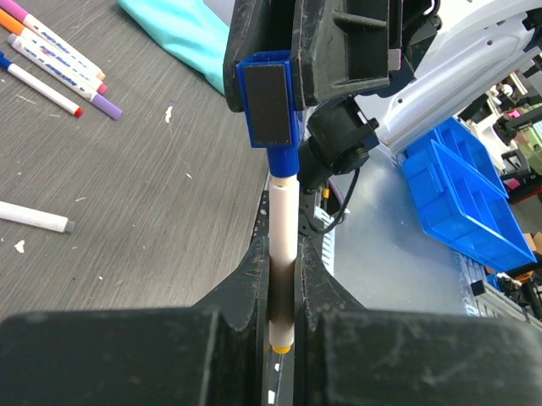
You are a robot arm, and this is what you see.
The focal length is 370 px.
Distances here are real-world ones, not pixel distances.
How far from the point at (312, 274) is the point at (15, 251)? Roughly is fine. -> Roughly 275 millimetres.
Estimate the camera's range to the point at (140, 286). Roughly is fine. -> Roughly 326 millimetres.
Which object, the point at (15, 251) or the point at (239, 18), has more distance to the camera? -> The point at (15, 251).
